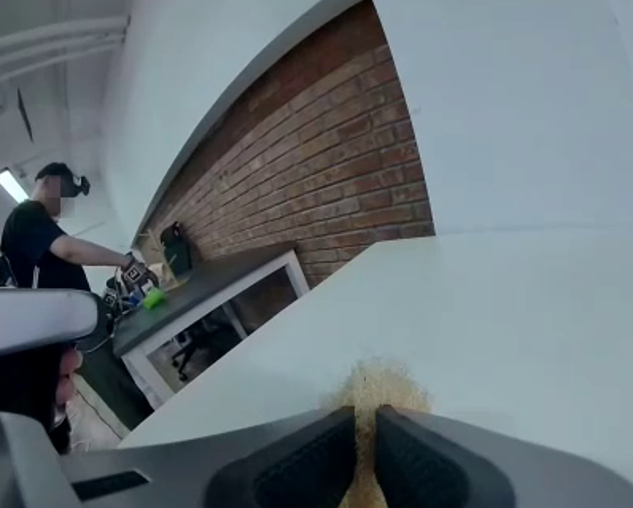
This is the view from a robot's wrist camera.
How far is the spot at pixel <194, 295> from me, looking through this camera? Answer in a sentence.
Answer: The distance from the camera to the spot at pixel <194, 295> is 84 centimetres.
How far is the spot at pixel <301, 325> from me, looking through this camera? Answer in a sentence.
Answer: The distance from the camera to the spot at pixel <301, 325> is 32 centimetres.
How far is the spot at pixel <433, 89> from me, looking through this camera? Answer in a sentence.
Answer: The distance from the camera to the spot at pixel <433, 89> is 37 centimetres.
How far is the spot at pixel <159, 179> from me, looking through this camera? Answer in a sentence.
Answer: The distance from the camera to the spot at pixel <159, 179> is 162 centimetres.
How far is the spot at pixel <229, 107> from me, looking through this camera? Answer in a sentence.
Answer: The distance from the camera to the spot at pixel <229, 107> is 99 centimetres.
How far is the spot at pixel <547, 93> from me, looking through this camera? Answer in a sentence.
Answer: The distance from the camera to the spot at pixel <547, 93> is 24 centimetres.
